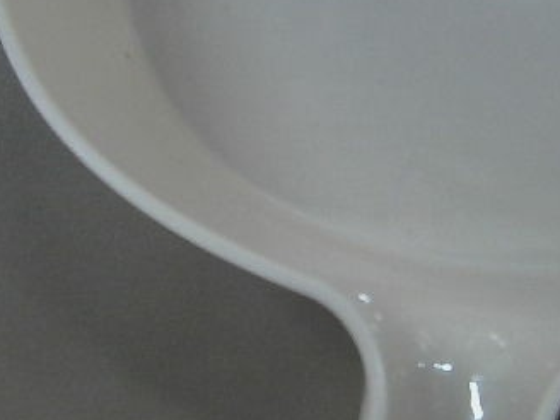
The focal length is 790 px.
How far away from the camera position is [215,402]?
0.20 meters

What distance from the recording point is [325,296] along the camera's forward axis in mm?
142

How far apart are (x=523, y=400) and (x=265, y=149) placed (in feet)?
0.28

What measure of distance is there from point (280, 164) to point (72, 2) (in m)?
0.06

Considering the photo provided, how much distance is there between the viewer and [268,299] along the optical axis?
0.20 metres

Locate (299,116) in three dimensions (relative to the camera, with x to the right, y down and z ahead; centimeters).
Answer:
(0.5, -2.3, 19.8)

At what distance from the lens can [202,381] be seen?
0.644 ft

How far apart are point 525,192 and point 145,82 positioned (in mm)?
95

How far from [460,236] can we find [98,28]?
9.8cm

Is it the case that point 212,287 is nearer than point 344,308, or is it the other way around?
point 344,308

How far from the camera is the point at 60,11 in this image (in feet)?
0.58

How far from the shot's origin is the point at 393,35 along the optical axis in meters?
0.20

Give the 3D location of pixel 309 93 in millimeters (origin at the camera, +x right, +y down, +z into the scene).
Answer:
(7, -29, 198)

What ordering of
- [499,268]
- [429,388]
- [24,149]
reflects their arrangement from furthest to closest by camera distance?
[24,149] → [499,268] → [429,388]

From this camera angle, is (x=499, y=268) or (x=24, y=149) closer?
(x=499, y=268)

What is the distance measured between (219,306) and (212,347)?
0.034 feet

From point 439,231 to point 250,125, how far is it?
0.05 metres

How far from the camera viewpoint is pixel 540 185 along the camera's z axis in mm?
189

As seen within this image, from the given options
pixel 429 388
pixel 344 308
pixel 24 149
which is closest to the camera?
pixel 344 308

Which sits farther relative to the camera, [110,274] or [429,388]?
[110,274]

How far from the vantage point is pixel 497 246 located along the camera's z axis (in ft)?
0.62

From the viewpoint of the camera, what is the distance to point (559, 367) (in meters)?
0.16

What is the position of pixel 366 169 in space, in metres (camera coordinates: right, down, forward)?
(0.021, -0.010, 0.195)
